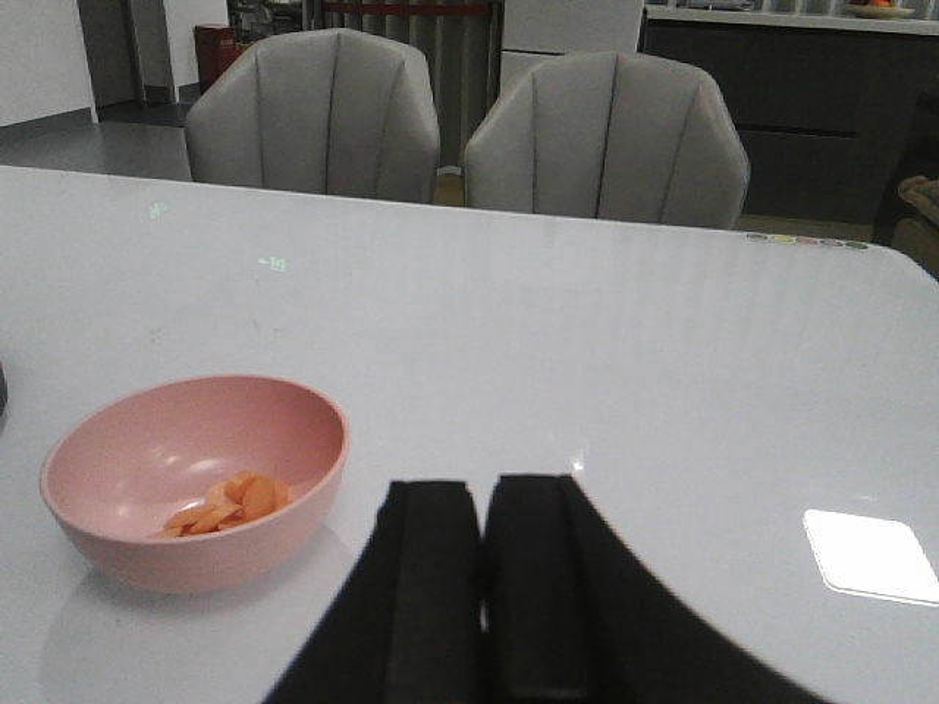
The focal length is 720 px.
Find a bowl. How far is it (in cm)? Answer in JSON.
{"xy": [144, 458], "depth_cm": 37.2}
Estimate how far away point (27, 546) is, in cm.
35.8
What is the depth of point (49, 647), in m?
0.30
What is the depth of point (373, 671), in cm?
7.4
